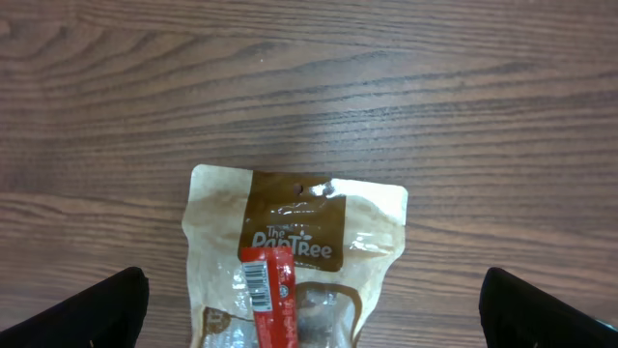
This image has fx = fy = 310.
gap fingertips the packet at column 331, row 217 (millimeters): 127
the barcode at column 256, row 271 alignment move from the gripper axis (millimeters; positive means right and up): -34, -72
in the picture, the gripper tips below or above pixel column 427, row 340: above
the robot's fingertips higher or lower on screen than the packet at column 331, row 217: lower
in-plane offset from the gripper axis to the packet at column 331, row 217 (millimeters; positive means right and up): 16, -52
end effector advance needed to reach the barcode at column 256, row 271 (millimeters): 83
